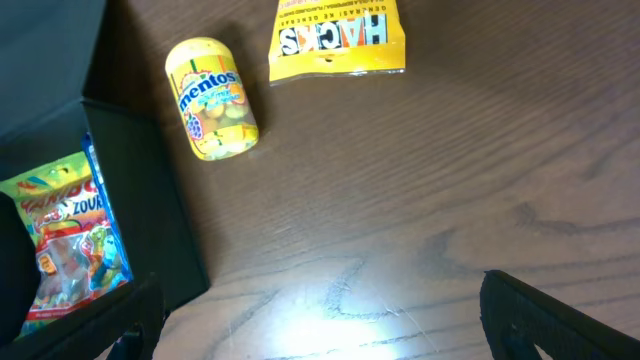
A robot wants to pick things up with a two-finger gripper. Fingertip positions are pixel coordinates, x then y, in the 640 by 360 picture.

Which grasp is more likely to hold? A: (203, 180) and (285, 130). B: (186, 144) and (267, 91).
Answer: B

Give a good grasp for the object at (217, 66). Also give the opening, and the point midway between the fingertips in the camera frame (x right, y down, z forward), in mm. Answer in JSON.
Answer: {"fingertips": [[184, 133], [263, 88]], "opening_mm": 84, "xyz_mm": [-81, -57, 279]}

